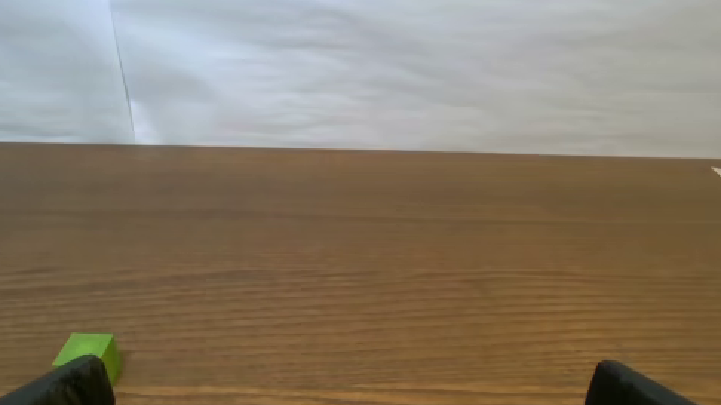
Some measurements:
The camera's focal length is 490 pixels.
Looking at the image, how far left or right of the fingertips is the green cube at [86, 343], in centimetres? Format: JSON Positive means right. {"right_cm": -16.6}
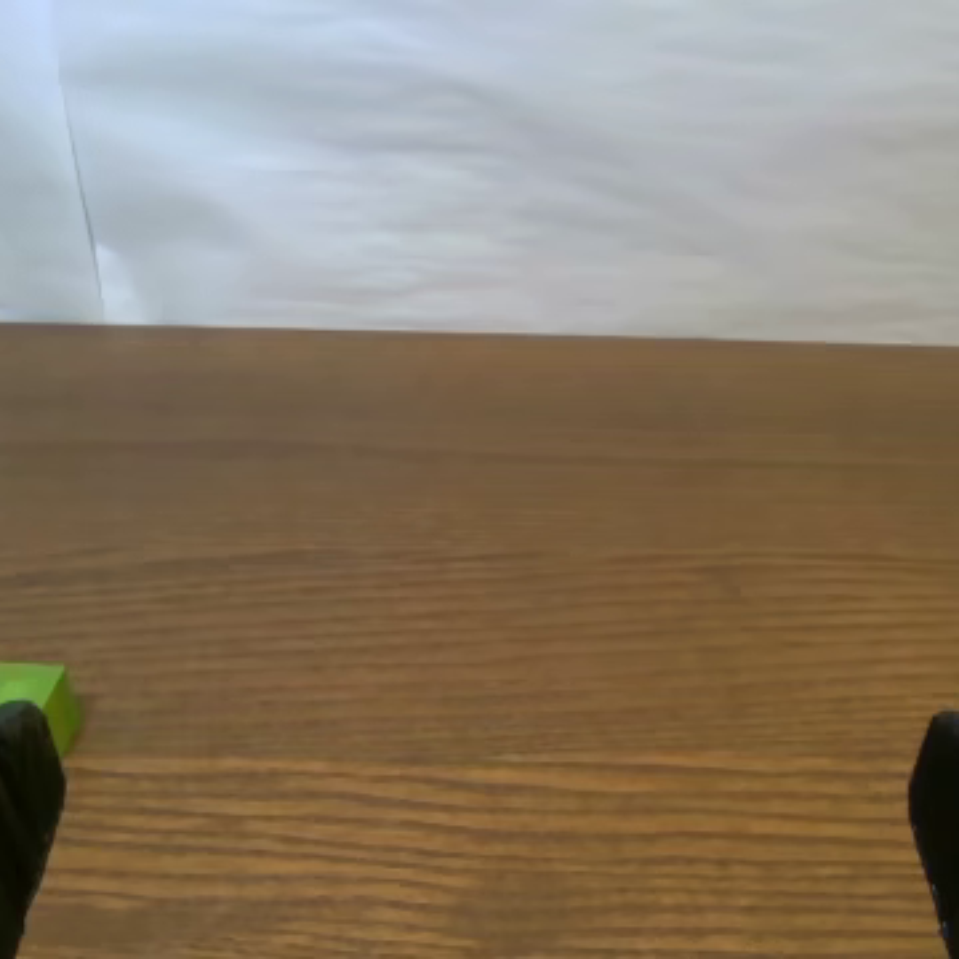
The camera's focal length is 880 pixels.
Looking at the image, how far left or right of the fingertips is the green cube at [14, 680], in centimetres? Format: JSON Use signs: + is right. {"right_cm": -16.7}
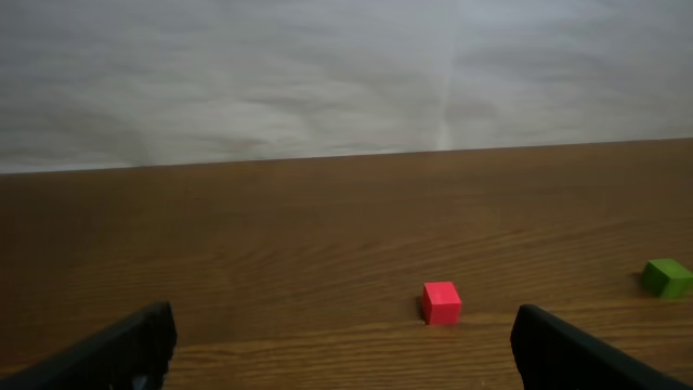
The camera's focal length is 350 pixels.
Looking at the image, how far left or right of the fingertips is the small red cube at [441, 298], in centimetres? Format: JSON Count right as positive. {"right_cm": 7.9}
